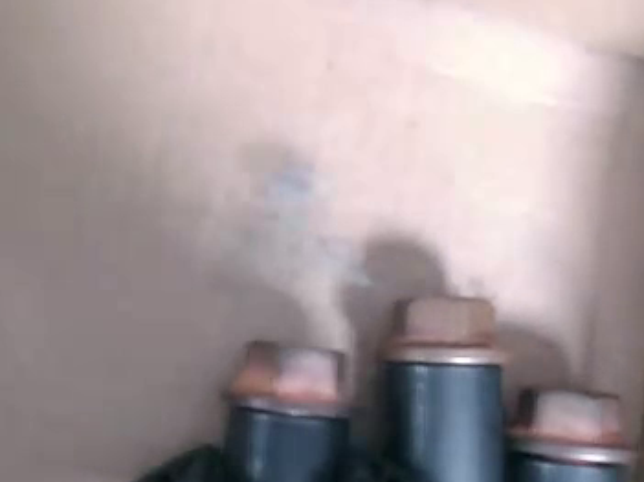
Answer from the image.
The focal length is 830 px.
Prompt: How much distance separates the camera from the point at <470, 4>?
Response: Its depth is about 136 millimeters.

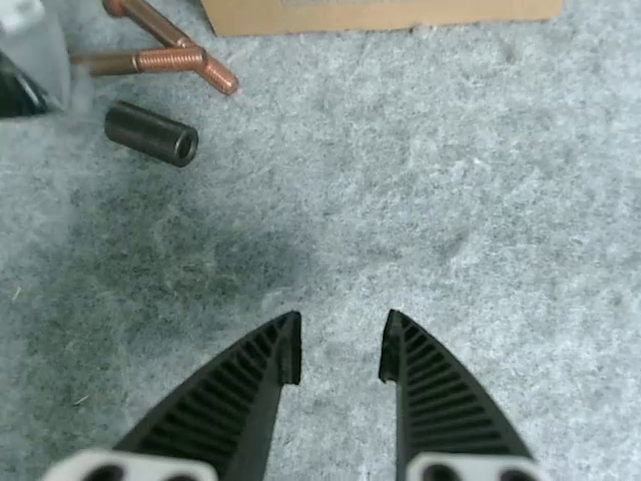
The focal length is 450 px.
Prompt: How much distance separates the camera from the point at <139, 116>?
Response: Its depth is about 186 millimeters.

